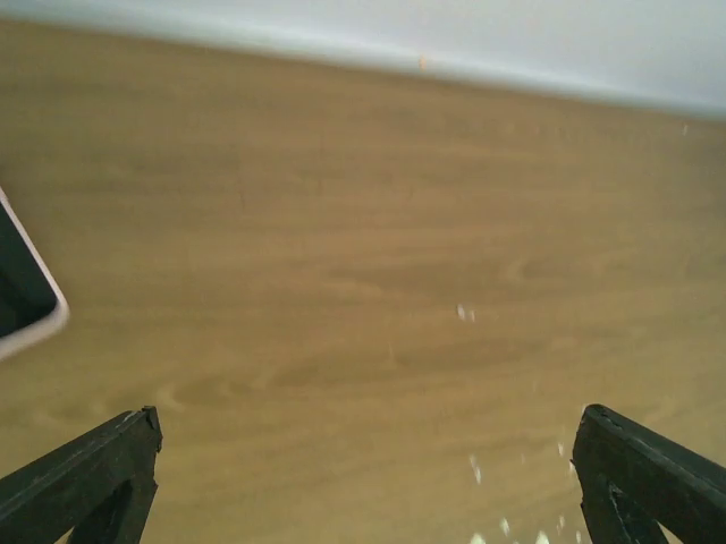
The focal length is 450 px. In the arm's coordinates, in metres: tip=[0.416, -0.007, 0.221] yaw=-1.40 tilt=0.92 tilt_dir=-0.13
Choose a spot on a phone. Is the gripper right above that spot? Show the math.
Phone: pixel (34, 306)
Spot straight below the gripper: (242, 460)
Offset right in the picture ≈ -0.126 m
Offset up in the picture ≈ 0.080 m
Picture right, in the arm's axes = (cos(yaw), sin(yaw)) = (cos(-1.40), sin(-1.40)) = (0.170, -0.985)
Picture up, in the arm's axes = (-sin(yaw), cos(yaw)) = (0.985, 0.170)
Move = offset right × picture right + offset up × picture up = -0.126 × (0.170, -0.985) + 0.080 × (0.985, 0.170) = (0.057, 0.138) m
Target = tip + move = (0.416, -0.007) + (0.057, 0.138) = (0.473, 0.131) m
Length of the move = √(0.057² + 0.138²) = 0.149 m
Lined up (within 0.02 m)? 0.149 ≥ 0.02, so no
